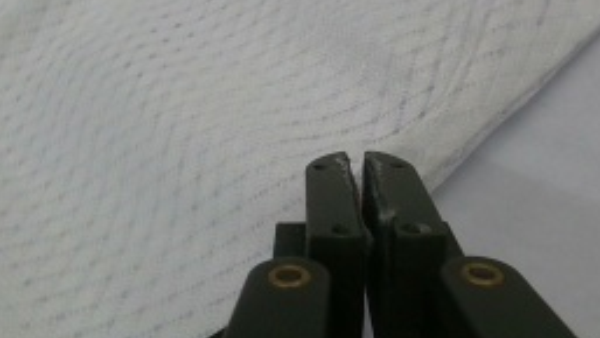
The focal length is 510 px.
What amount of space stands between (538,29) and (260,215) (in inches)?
3.43

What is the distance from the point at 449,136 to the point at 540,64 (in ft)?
0.13

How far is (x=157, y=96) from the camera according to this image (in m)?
0.14

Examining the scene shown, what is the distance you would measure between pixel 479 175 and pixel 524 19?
0.156 ft

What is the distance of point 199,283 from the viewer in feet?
0.36

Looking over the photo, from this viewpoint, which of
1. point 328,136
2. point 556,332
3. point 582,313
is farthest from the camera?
point 328,136

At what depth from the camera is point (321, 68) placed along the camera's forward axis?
0.454ft

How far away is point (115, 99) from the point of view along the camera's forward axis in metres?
0.14

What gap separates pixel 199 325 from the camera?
0.10 metres

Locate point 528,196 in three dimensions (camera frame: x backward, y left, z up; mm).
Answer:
(-114, -53, -6)

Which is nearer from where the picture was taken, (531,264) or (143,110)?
(531,264)

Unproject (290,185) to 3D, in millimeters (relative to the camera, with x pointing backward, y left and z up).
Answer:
(-119, 2, -4)

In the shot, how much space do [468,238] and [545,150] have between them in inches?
1.13

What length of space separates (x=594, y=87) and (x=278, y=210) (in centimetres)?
8.2

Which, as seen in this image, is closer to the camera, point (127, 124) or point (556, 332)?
point (556, 332)

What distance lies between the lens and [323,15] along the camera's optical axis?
0.483 ft

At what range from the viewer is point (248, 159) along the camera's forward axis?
0.13 meters

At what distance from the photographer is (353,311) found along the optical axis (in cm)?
8.0

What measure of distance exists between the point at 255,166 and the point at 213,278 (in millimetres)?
29

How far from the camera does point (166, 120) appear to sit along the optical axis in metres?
0.14

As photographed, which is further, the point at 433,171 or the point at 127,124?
the point at 127,124

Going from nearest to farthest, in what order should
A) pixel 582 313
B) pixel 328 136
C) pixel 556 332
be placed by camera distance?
pixel 556 332, pixel 582 313, pixel 328 136

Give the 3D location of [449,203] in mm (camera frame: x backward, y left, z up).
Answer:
(-113, -34, -8)
